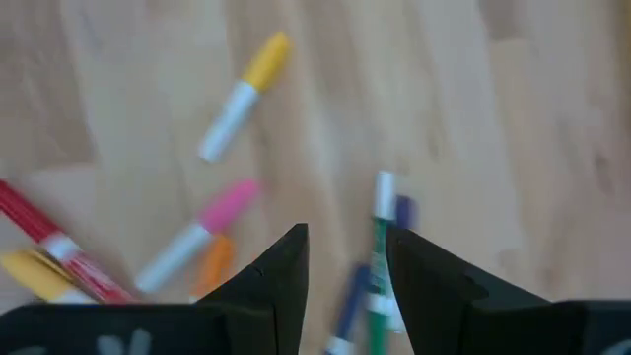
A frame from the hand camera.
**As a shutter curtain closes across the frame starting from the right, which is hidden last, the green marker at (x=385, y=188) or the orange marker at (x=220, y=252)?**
The orange marker

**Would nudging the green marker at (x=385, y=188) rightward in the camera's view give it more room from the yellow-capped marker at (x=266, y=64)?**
Yes

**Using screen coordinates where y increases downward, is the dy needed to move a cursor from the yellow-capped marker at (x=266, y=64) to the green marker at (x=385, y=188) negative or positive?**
Positive

